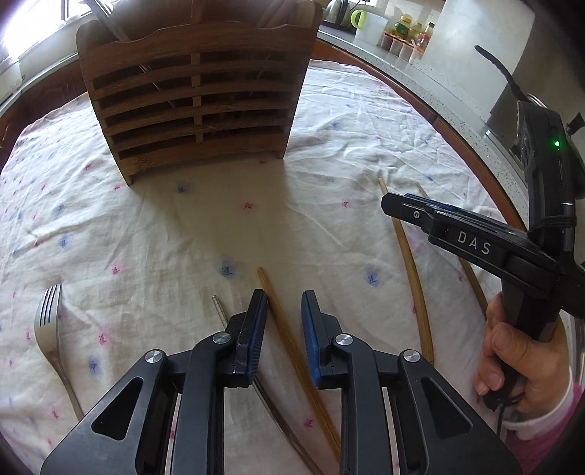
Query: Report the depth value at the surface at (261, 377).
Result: 10.5 centimetres
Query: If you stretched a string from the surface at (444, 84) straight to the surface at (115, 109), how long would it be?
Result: 88.8 centimetres
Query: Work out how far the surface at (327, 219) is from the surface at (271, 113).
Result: 9.0 centimetres
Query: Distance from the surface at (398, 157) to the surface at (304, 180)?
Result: 13.9 centimetres
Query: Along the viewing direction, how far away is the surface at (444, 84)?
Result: 47.7 centimetres
